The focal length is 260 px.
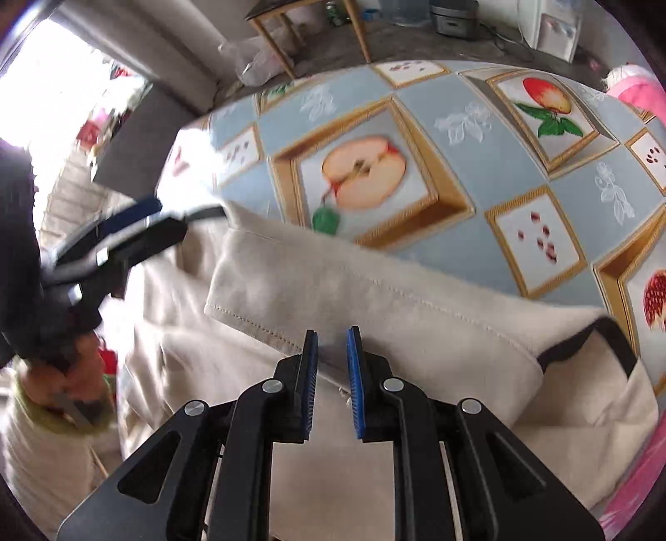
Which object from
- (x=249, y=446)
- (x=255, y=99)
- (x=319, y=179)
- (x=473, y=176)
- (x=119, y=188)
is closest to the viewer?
(x=249, y=446)

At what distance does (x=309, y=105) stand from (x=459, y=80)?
0.149 m

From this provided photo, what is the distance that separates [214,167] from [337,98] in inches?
5.85

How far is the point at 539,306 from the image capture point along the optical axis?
0.121 metres

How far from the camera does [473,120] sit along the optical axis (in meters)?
0.156

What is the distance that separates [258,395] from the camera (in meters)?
0.073

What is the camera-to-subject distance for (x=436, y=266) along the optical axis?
0.152m

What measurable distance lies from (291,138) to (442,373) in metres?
0.223

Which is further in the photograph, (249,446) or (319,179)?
(319,179)

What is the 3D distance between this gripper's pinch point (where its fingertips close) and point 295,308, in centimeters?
4.0

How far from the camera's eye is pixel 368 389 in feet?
0.266

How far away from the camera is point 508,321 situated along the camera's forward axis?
12.4cm

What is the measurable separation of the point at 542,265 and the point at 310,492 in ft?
0.726

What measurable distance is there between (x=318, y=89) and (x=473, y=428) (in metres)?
0.289

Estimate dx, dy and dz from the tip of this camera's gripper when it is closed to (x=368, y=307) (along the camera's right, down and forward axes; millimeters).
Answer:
(21, -18, 20)

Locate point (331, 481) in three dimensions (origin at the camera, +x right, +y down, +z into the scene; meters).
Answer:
(0.000, 0.138, 0.133)

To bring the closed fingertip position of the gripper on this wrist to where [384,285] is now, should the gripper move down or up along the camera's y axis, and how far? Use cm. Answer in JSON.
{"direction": "up", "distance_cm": 3.1}

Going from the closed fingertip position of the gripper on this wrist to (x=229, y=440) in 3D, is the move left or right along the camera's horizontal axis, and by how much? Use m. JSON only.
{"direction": "left", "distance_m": 0.028}

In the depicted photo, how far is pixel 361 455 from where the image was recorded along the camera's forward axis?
0.429ft

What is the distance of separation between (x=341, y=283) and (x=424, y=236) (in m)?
0.062

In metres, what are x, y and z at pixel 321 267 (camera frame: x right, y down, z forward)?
(-0.007, -0.005, 0.164)

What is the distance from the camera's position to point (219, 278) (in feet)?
0.574

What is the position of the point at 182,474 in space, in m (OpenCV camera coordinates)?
(-0.036, 0.048, 0.041)

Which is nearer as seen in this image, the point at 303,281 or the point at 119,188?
the point at 303,281

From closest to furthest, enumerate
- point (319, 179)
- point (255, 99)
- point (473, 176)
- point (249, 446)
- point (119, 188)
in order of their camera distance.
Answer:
point (249, 446), point (473, 176), point (319, 179), point (255, 99), point (119, 188)

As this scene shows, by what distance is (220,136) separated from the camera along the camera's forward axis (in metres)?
0.254

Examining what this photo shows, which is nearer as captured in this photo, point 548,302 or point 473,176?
point 548,302
